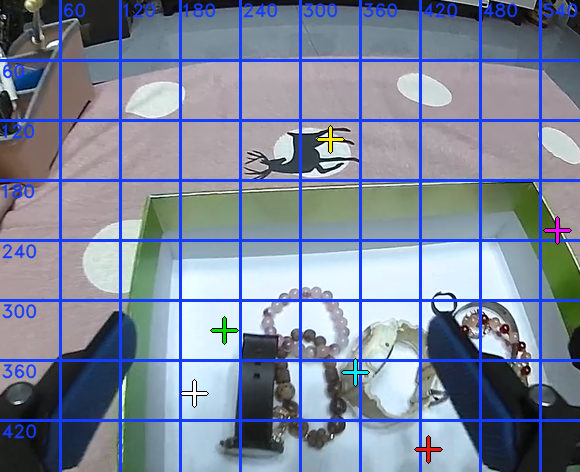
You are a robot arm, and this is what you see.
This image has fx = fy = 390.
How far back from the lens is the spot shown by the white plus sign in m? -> 0.223
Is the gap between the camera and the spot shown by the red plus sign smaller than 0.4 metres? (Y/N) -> Y
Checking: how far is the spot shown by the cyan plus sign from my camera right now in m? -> 0.206
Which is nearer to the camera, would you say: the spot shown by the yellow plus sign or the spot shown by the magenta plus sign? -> spot shown by the magenta plus sign
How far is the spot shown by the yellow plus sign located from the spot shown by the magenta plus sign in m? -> 0.227
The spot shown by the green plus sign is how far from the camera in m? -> 0.250
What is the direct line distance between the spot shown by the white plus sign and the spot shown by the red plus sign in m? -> 0.152
